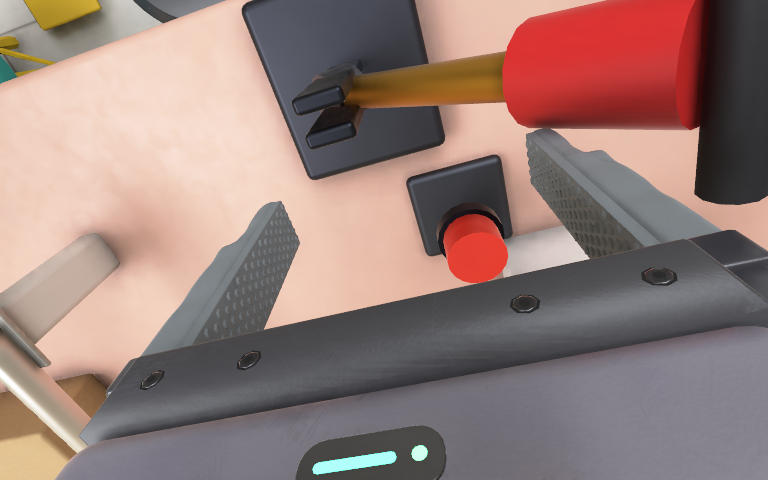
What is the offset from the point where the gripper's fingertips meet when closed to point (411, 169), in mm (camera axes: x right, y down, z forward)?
(19, -52, 237)

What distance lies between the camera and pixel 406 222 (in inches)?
17.78

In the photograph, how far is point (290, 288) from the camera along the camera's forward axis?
500mm

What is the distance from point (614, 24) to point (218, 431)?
0.152m

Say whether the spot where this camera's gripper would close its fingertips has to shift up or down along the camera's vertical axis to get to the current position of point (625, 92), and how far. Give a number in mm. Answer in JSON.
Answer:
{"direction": "up", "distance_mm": 25}

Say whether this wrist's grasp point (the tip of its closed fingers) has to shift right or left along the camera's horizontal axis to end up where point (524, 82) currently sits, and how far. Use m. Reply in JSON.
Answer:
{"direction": "right", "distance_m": 0.044}

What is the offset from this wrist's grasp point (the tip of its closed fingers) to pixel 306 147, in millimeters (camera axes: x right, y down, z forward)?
(-82, -65, 197)

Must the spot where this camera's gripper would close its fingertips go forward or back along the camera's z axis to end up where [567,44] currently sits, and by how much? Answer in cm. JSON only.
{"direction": "back", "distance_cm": 4.5}

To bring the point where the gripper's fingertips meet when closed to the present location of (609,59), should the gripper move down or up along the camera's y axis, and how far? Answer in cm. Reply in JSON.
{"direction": "up", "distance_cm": 3.5}

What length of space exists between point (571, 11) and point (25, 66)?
1718 mm

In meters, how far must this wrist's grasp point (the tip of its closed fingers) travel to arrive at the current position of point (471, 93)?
0.057

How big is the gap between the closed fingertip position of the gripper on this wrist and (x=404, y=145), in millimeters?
206

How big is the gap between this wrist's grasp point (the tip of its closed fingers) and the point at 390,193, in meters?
0.252

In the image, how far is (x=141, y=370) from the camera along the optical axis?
8.2cm

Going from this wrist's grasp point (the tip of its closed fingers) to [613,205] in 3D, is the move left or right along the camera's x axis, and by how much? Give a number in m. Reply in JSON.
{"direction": "right", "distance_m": 0.050}

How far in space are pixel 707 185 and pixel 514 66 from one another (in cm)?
7.8

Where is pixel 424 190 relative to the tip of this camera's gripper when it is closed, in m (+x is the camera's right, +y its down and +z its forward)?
(0.033, -0.030, 0.237)

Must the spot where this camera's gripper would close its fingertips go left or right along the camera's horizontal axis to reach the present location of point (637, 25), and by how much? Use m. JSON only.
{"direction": "right", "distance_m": 0.067}

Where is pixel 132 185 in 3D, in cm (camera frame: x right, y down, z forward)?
(-27.1, -5.9, 43.8)

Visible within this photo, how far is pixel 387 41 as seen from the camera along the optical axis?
13.23 inches
